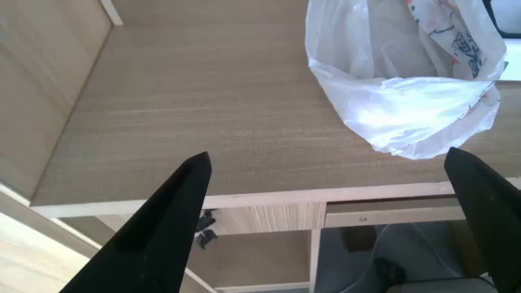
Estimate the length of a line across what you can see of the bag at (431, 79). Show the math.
True span ~ 17.0 cm
Opposite edges: (318, 79), (496, 79)
Span in pixels = 496 - 318 = 178 px
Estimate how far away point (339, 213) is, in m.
0.39
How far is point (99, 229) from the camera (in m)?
0.39
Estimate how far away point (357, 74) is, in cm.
35.9
